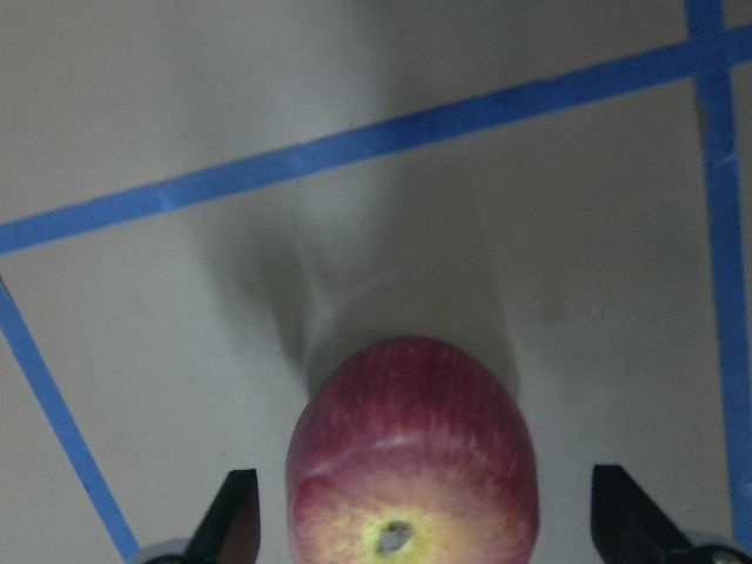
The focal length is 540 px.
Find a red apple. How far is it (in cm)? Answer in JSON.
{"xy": [411, 463], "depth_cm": 14.4}
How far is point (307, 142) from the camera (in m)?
0.165
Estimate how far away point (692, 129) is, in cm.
16.0
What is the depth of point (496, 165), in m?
0.166
